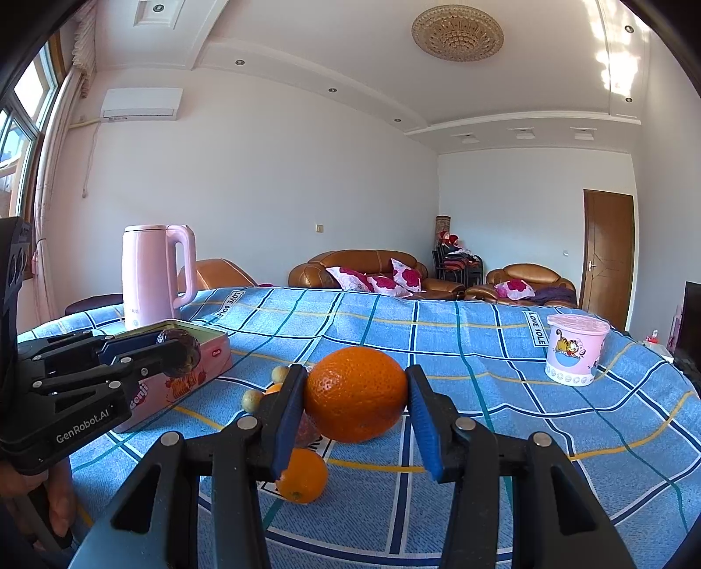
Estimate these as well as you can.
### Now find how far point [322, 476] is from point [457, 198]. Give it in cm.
The distance is about 489.6 centimetres.

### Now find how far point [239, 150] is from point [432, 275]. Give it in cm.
The distance is about 335.6 centimetres.

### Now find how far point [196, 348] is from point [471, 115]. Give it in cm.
The distance is about 417.5 centimetres.

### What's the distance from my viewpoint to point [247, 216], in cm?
Roughly 237.4 centimetres from the viewpoint.

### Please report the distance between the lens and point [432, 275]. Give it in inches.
Looks like 167.5 inches.

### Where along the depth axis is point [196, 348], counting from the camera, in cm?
Close to 17.0 centimetres.

